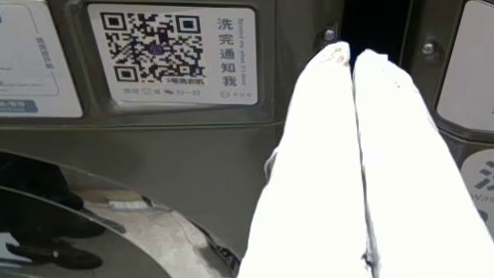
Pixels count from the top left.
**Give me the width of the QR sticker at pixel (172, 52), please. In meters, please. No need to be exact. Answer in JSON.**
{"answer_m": 0.10}

